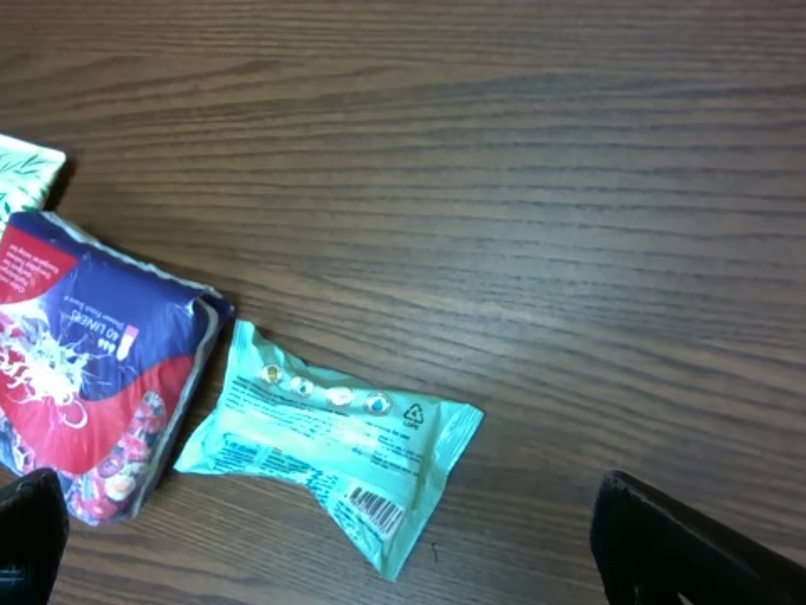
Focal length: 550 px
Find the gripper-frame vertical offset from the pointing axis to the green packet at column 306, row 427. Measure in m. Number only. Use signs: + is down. 0.089
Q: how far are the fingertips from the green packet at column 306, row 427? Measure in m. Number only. 0.163
